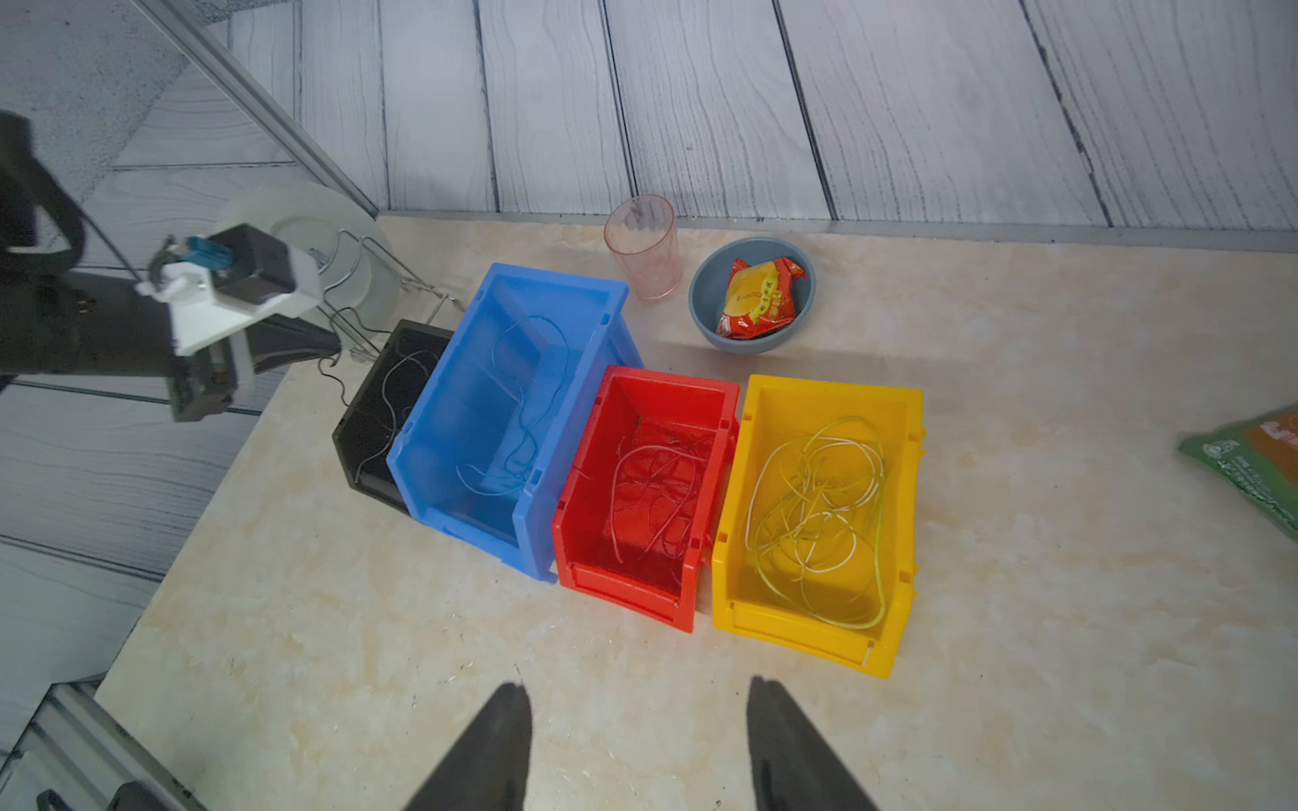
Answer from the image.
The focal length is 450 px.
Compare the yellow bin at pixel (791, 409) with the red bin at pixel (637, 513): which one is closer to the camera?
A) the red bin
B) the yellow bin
B
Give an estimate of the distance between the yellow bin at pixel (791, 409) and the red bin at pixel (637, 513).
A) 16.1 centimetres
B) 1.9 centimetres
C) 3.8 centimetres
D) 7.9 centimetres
A
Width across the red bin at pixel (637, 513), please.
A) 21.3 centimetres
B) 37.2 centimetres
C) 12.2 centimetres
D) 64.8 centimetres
C
